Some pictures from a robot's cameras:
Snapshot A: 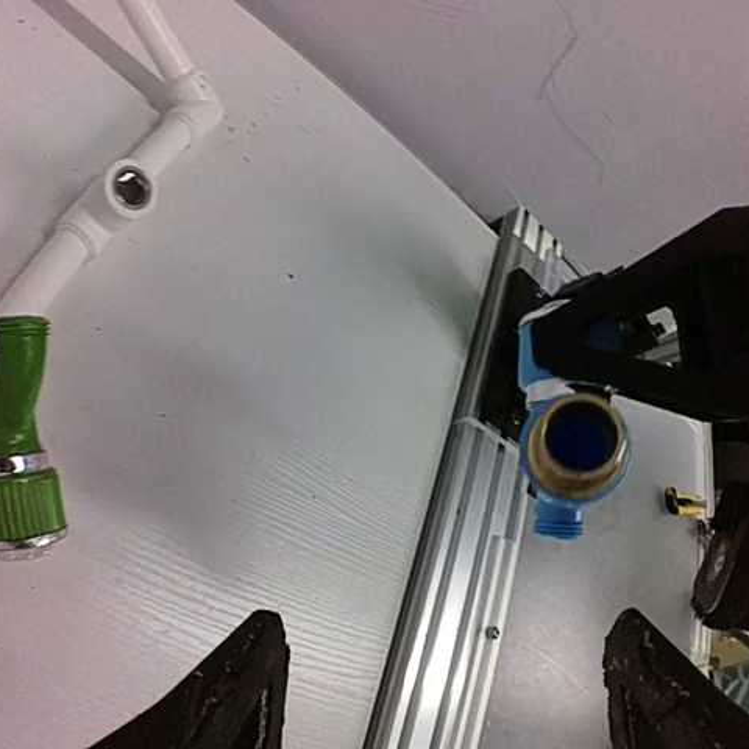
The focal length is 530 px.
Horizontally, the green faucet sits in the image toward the left.
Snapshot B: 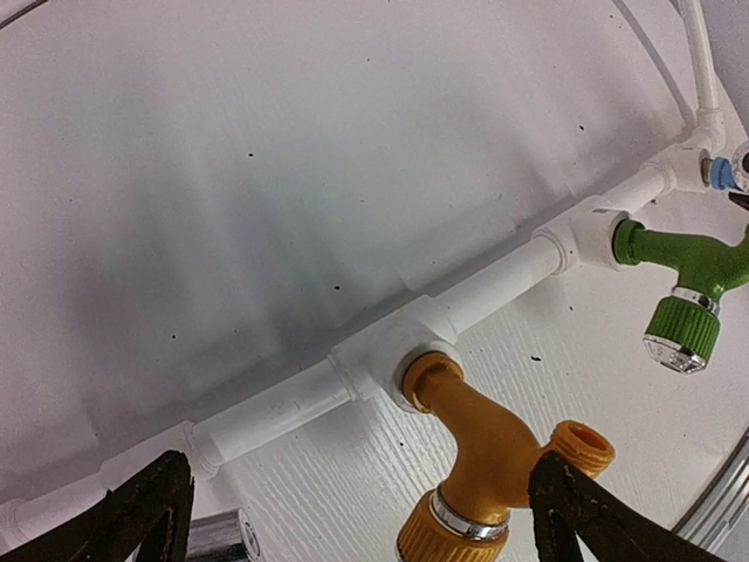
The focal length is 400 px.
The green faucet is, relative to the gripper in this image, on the right.
